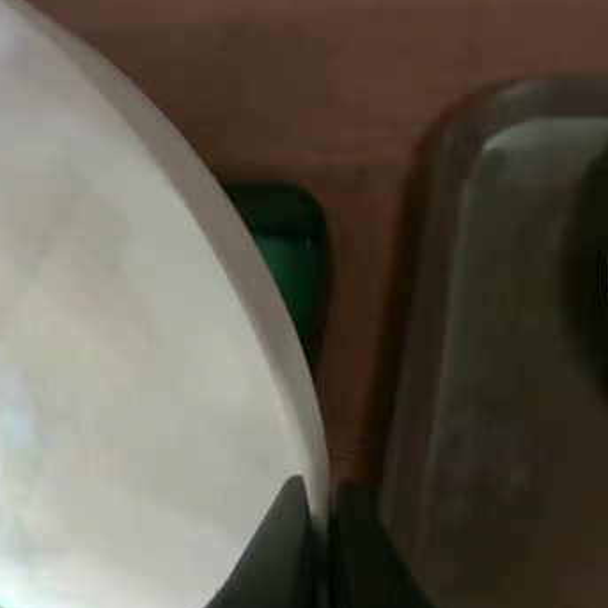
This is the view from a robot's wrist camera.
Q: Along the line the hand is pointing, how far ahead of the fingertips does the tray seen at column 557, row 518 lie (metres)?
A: About 0.08m along the axis.
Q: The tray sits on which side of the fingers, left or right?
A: Right, as far as I can tell.
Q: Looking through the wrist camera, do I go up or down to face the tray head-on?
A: That's a move down.
